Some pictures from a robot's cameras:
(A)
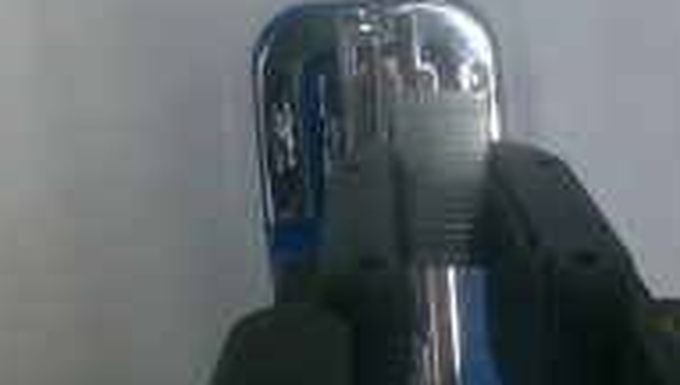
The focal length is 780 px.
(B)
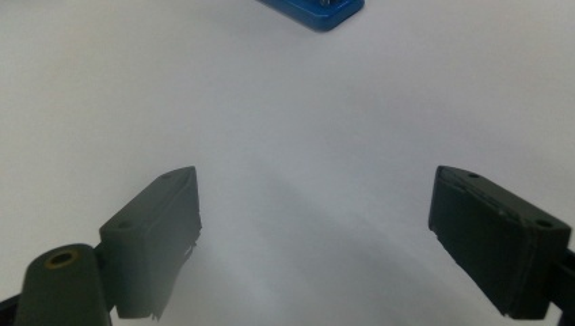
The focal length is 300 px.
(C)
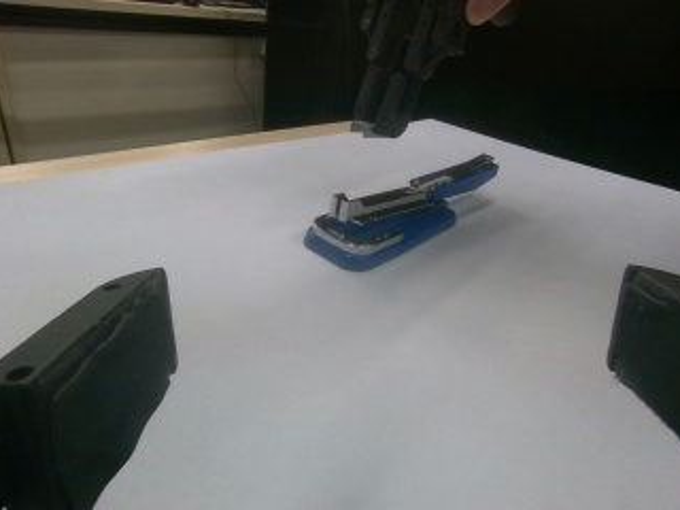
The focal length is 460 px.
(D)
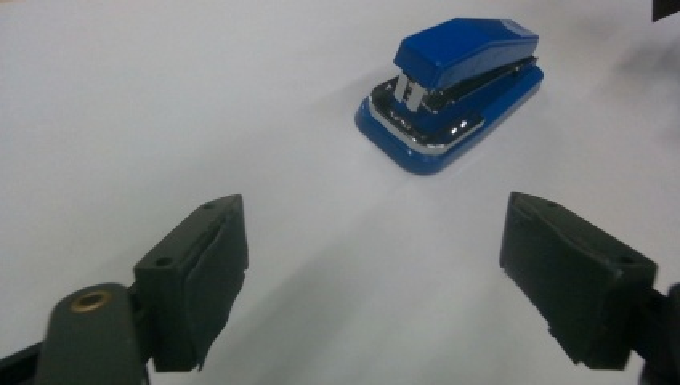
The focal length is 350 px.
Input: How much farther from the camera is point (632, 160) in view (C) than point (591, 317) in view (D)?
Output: 0.748 m
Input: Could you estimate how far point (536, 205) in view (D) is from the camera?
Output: 0.085 m
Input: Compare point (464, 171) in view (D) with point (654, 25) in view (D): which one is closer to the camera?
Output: Point (464, 171) in view (D)
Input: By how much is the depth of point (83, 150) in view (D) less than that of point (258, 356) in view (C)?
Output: 0.059 m
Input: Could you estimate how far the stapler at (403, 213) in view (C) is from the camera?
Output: 0.343 m
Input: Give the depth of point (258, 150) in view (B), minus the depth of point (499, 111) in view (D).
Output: -0.044 m
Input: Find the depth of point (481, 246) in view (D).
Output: 0.162 m
